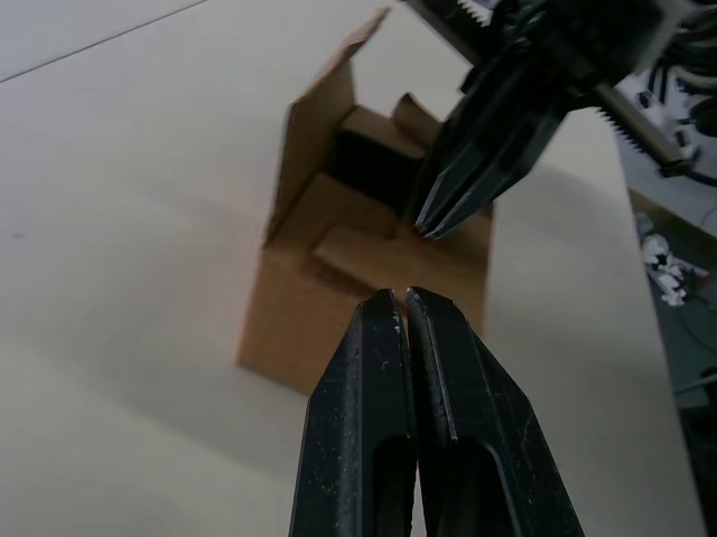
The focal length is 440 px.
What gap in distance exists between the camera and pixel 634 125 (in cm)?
14.1

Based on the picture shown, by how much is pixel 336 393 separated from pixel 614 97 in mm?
135

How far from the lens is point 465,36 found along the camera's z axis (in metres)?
0.157

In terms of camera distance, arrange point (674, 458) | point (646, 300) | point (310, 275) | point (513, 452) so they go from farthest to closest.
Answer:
point (646, 300), point (674, 458), point (310, 275), point (513, 452)

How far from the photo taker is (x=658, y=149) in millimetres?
142

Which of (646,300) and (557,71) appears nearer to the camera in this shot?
(557,71)

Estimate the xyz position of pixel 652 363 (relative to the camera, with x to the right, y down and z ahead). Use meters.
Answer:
(0.163, 0.053, 0.240)

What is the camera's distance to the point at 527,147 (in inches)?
5.20

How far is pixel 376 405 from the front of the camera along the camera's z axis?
0.195 feet

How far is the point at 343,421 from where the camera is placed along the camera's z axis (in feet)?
0.198

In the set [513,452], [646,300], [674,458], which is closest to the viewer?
[513,452]

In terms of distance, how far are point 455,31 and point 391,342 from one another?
132 mm

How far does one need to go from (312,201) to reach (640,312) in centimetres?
22.9

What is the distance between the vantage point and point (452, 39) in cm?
15.8

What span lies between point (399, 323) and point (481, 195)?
0.070 m

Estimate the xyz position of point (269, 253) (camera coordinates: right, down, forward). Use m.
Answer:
(-0.025, -0.004, 0.124)

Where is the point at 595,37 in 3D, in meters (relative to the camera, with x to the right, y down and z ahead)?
(0.071, -0.069, 0.130)

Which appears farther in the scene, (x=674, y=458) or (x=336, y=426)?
(x=674, y=458)

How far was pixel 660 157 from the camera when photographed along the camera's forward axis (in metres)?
0.143

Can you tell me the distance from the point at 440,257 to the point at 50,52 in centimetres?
24.1

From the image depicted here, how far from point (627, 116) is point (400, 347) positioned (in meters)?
0.123

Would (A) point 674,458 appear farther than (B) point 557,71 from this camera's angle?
Yes

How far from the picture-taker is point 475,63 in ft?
0.527
